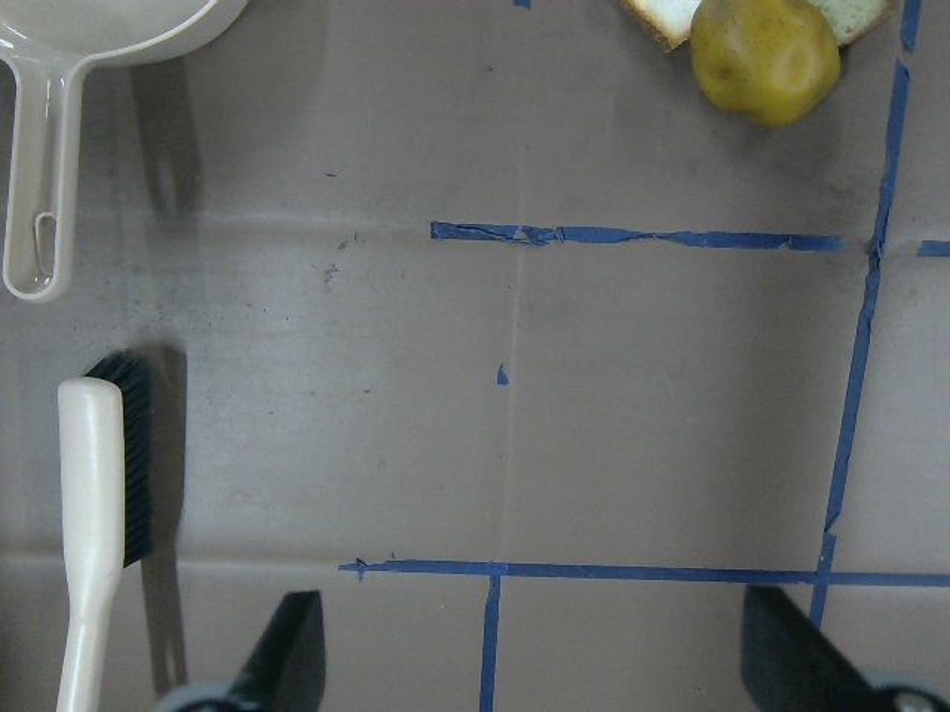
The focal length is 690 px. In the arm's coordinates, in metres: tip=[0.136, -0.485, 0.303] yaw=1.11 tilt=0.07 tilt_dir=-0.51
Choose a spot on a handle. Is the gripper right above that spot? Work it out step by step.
Handle: at (40, 206)
Where the gripper would land: (498, 369)
Error right in the image ~ -0.245 m
Error up in the image ~ 0.106 m
Image right, in the arm's axes = (cos(yaw), sin(yaw)) = (cos(1.11), sin(1.11)) = (0.445, 0.896)
Image up, in the arm's axes = (-sin(yaw), cos(yaw)) = (-0.896, 0.445)
Move = error right * image right + error up * image up = -0.245 * (0.445, 0.896) + 0.106 * (-0.896, 0.445) = (-0.204, -0.172) m
New position = tip + move = (0.136, -0.485) + (-0.204, -0.172) = (-0.068, -0.657) m
Length of the move = sqrt((-0.204)**2 + (-0.172)**2) = 0.267 m
Lined up (within 0.02 m)? 0.267 >= 0.02, so no
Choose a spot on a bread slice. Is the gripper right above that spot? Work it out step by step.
Bread slice: at (849, 25)
Where the gripper would land: (498, 369)
Error right in the image ~ 0.209 m
Error up in the image ~ 0.210 m
Image right, in the arm's axes = (cos(yaw), sin(yaw)) = (cos(1.11), sin(1.11)) = (0.445, 0.896)
Image up, in the arm's axes = (-sin(yaw), cos(yaw)) = (-0.896, 0.445)
Move = error right * image right + error up * image up = 0.209 * (0.445, 0.896) + 0.210 * (-0.896, 0.445) = (-0.095, 0.281) m
New position = tip + move = (0.136, -0.485) + (-0.095, 0.281) = (0.041, -0.204) m
Length of the move = sqrt((-0.095)**2 + 0.281**2) = 0.297 m
Lined up (within 0.02 m)? 0.297 >= 0.02, so no
